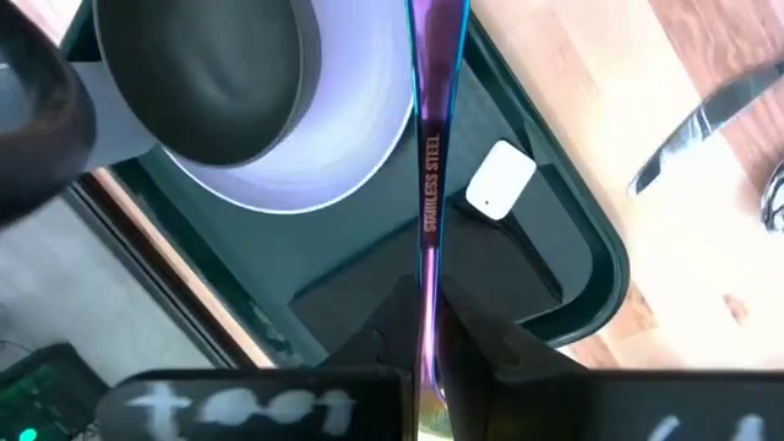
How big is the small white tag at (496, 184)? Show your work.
Real size ≈ 5.1 cm
Endpoints: (479, 211), (519, 151)
Size in pixels = √((519 - 479)² + (211 - 151)²) = 72 px
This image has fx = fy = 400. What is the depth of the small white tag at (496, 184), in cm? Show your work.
Depth = focal length × real size / size in pixels = 400 × 5.1 / 72 = 28.3 cm
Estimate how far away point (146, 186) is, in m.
0.401
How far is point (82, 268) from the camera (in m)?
1.896
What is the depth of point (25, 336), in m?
2.294
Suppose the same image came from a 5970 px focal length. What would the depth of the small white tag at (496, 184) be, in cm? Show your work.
Depth = focal length × real size / size in pixels = 5970 × 5.1 / 72 = 422.9 cm
